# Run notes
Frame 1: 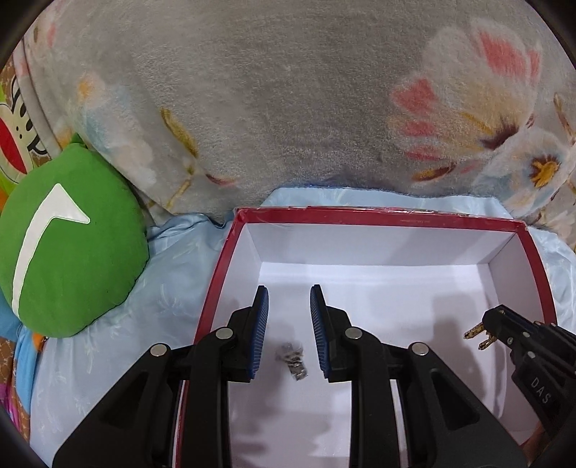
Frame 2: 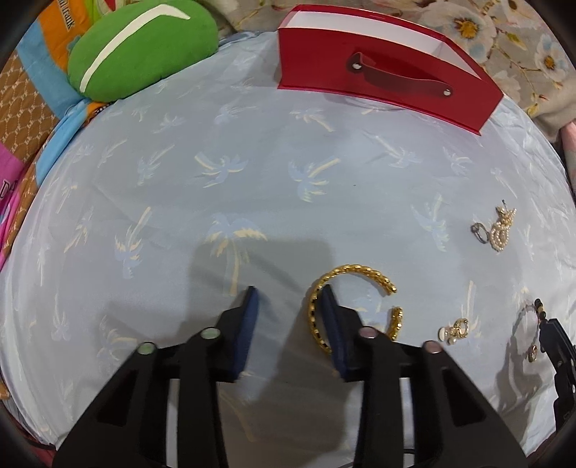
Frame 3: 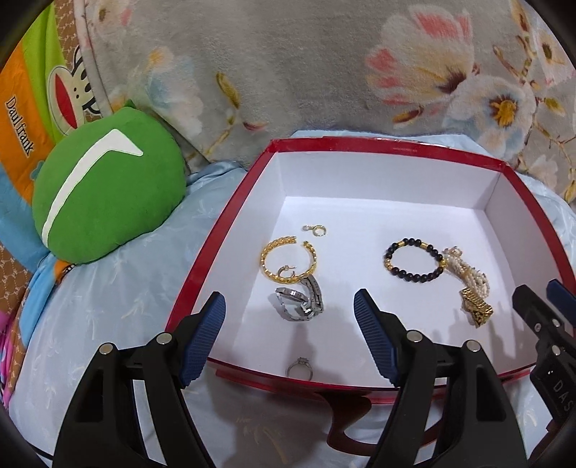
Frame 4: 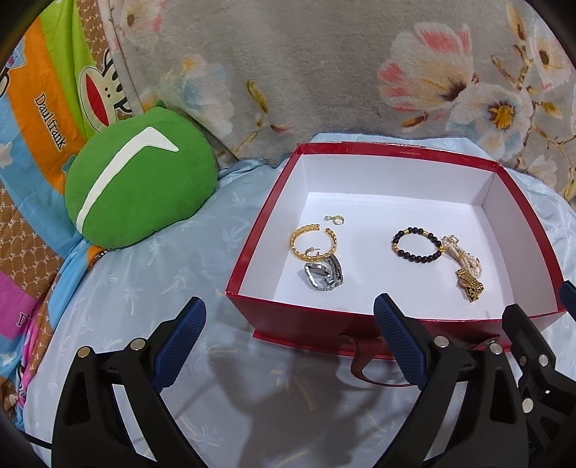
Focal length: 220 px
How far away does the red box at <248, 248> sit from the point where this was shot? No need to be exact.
18 centimeters.
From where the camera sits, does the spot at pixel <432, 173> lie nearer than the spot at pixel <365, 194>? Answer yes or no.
Yes.
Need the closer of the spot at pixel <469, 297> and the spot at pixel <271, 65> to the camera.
The spot at pixel <469, 297>.
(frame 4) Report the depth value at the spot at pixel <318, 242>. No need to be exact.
28 centimeters.
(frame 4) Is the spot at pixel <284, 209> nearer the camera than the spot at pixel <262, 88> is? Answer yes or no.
Yes.
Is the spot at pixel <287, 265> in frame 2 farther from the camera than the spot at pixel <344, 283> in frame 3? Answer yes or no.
No.
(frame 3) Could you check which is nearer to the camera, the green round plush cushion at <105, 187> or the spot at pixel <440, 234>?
The spot at pixel <440, 234>.
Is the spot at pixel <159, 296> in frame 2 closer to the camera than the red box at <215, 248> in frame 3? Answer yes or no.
Yes.
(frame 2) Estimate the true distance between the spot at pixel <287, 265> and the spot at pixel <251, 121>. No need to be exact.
16 centimeters.
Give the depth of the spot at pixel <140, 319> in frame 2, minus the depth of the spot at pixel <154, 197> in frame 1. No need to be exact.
-17 centimeters.
